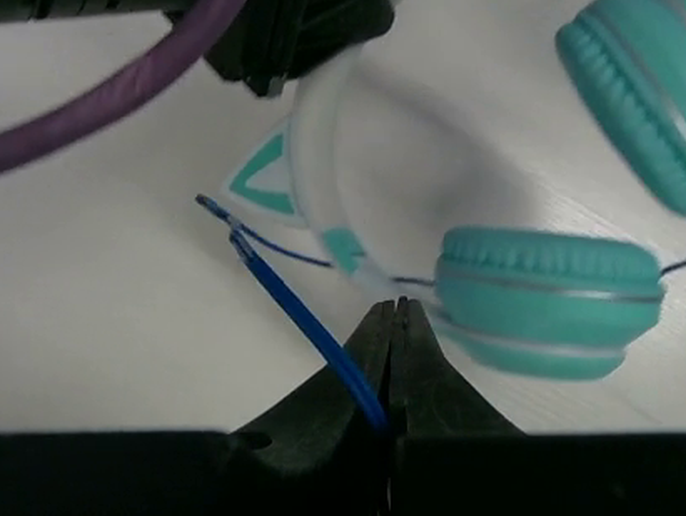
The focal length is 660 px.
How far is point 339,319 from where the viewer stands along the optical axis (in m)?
0.402

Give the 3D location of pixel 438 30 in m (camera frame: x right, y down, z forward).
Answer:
(0.061, -0.146, 0.415)

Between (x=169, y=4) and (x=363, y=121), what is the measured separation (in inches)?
8.76

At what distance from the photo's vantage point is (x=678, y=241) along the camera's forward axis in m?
0.397

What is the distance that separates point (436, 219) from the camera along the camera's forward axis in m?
0.405

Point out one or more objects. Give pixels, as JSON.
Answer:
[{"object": "dark-blue cord", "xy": [301, 311]}, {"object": "purple cable", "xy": [84, 124]}]

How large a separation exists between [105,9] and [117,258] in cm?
24.3

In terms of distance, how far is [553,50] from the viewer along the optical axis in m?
0.411

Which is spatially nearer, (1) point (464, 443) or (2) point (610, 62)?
(1) point (464, 443)

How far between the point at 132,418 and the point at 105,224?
115 millimetres

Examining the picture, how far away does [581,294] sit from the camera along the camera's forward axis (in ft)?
0.650

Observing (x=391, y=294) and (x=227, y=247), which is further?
(x=227, y=247)

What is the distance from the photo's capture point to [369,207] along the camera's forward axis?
0.407 metres

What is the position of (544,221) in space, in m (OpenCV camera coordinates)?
(0.126, -0.023, 0.402)

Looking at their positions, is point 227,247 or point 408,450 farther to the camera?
point 227,247

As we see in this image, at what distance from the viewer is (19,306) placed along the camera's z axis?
0.409 meters

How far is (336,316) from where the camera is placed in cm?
40.2

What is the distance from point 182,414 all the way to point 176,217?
0.116 metres
